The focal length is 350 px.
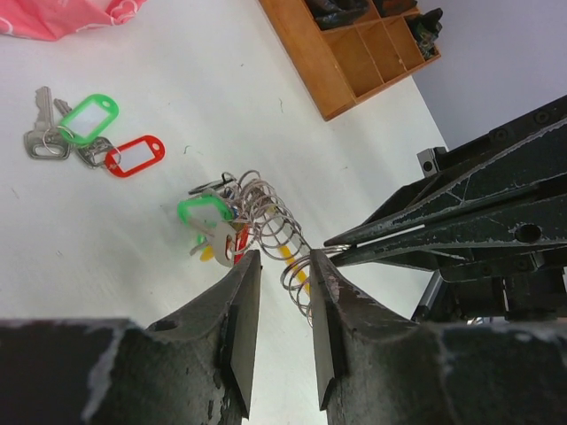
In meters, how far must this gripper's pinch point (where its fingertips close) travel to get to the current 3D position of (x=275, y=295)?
0.172

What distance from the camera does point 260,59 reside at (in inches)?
14.91

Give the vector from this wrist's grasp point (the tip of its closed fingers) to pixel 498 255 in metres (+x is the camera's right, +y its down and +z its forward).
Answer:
(0.106, 0.002, 0.021)

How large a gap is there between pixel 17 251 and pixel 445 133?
0.723 m

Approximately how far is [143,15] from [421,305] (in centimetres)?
45.7

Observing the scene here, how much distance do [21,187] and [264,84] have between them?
246 mm

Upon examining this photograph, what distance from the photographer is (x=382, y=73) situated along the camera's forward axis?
515 mm

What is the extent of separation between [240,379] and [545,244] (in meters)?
0.144

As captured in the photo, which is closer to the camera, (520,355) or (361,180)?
(520,355)

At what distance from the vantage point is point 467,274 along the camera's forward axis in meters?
0.188

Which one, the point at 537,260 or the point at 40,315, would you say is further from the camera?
the point at 40,315

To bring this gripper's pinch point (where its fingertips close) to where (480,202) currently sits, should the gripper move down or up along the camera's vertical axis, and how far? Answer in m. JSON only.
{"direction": "up", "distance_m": 0.023}

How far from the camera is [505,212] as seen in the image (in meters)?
0.139

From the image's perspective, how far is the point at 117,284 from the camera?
22.9cm

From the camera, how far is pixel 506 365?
0.031 meters

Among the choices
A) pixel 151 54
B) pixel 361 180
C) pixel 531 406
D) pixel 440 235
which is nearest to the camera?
pixel 531 406

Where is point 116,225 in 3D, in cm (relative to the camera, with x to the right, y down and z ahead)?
(-12.0, 0.9, 23.8)

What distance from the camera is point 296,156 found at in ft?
1.234

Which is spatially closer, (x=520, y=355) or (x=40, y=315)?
(x=520, y=355)

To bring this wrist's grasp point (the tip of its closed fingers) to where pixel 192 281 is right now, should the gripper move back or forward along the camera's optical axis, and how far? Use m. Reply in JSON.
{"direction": "forward", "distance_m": 0.115}

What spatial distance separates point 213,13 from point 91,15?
149 mm

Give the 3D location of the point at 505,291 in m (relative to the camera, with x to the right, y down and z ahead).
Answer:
(0.285, 0.105, 0.451)

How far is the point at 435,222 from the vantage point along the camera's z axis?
148 mm

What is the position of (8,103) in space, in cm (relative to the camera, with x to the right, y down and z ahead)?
(-17.6, -6.8, 21.5)

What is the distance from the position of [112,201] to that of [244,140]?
0.139 m

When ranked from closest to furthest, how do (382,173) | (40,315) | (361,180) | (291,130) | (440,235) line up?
(440,235), (40,315), (291,130), (361,180), (382,173)

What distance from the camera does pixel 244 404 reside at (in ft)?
0.294
